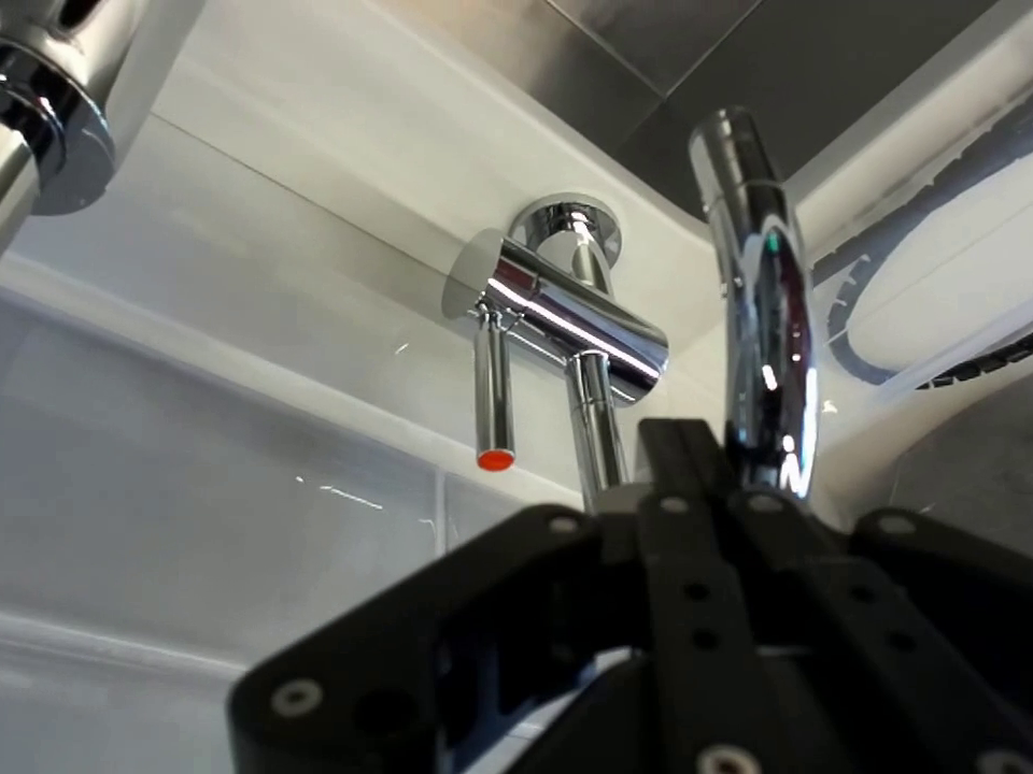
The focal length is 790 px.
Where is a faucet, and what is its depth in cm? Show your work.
Pixel: (772, 367)
Endpoints: (725, 308), (808, 298)
Apparent size = sqrt((808 - 725)**2 + (308 - 298)**2) = 84 px
Actual size ~ 1.5 cm
Distance from the camera = focal length * actual size / apparent size = 790 * 1.5 / 84 = 14.1 cm
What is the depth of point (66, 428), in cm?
23.3
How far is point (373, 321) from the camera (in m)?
0.34
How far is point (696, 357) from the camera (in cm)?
44.1
